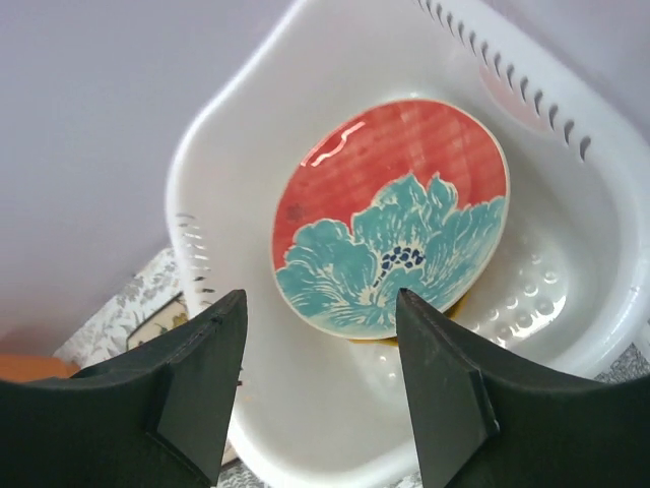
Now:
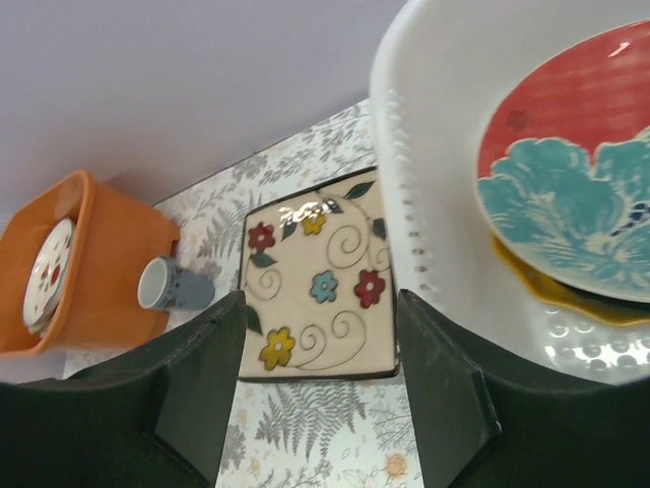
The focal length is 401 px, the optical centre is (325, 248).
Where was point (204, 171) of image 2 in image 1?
[93, 304]
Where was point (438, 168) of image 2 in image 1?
[243, 264]
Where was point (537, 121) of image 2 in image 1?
[309, 206]
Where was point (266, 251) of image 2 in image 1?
hidden
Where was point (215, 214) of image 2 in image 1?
[109, 343]
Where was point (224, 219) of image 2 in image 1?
[117, 345]
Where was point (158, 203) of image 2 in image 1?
[57, 349]
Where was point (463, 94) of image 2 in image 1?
[259, 195]
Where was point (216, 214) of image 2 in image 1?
[110, 342]
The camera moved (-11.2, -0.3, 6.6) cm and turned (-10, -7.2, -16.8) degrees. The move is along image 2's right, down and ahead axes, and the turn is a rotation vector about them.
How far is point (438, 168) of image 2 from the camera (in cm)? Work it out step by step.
In image 1: (243, 264)
Lens distortion: small
With the camera's turn undone = (243, 264) rotated by (10, 7.2, 16.8) degrees = (302, 178)
Parallax in x = 302 - 438 = -136 px
Pixels from centre = 302 - 325 = -23 px
Depth = (focal length × move right - pixels from centre × move ahead) / parallax = (401 × (-11.2) - (-23) × 6.6) / (-136) = (-4491.2 - (-151.8)) / (-136) = -4339.4 / (-136) = 31.9 cm
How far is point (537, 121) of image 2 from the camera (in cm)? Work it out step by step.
In image 1: (309, 206)
Lens distortion: small
With the camera's turn undone = (309, 206) rotated by (10, 7.2, 16.8) degrees = (383, 138)
Parallax in x = 383 - 537 = -154 px
Pixels from centre = 383 - 325 = 58 px
Depth = (focal length × move right - pixels from centre × move ahead) / parallax = (401 × (-11.2) - 58 × 6.6) / (-154) = (-4491.2 - 382.8) / (-154) = -4874 / (-154) = 31.6 cm
